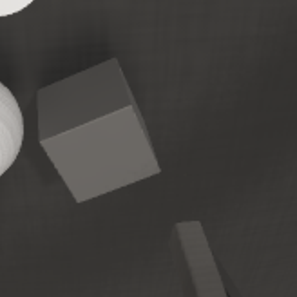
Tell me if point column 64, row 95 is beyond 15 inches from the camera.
nope

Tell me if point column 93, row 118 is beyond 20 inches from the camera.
nope

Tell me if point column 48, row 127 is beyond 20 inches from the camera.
nope

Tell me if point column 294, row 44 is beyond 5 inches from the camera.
yep

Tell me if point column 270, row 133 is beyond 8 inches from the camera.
yep

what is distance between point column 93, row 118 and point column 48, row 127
about 2.3 centimetres

